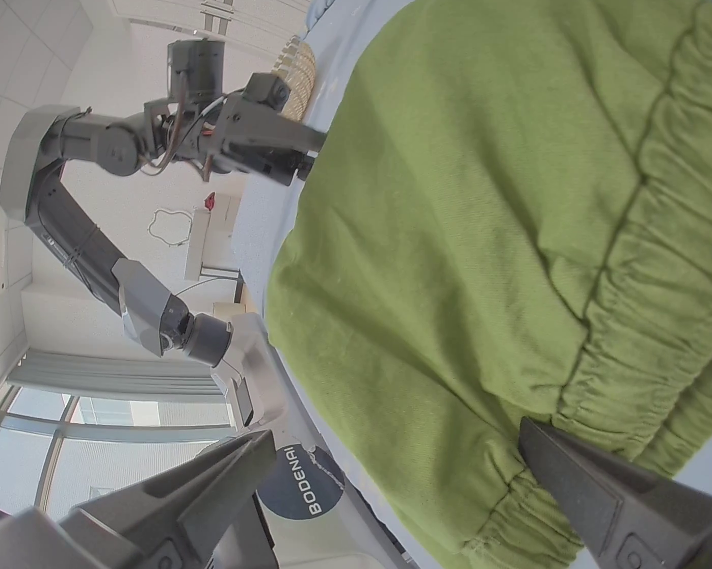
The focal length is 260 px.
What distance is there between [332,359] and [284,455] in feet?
0.533

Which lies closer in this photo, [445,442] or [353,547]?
[445,442]

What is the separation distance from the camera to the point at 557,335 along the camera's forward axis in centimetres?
6.8

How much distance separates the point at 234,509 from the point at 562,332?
0.113m

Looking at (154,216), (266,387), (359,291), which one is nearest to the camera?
(359,291)

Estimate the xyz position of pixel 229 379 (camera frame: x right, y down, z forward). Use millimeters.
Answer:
(-218, 156, 412)

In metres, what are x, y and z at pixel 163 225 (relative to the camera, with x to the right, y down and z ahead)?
(-2.368, -0.737, 2.869)

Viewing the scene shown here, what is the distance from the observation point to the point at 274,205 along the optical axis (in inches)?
19.08

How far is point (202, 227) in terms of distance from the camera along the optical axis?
2862mm

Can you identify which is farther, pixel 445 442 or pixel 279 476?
pixel 279 476

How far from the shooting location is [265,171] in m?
0.229

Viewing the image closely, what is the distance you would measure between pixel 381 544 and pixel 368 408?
0.479 feet

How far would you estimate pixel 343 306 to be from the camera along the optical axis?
0.138 m

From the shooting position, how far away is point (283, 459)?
211mm

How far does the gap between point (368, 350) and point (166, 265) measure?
3.751 m

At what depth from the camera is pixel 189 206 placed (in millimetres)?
2939

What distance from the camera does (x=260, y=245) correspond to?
0.529 meters

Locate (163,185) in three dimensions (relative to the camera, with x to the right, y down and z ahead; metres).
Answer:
(-2.303, -1.189, 2.726)

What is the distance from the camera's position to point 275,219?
457 mm

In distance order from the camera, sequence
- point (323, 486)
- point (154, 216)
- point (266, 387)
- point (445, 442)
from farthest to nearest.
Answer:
point (154, 216), point (266, 387), point (323, 486), point (445, 442)

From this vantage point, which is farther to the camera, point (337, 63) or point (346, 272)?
point (337, 63)

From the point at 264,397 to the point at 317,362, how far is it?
24.1cm

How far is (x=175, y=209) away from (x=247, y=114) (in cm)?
353.7
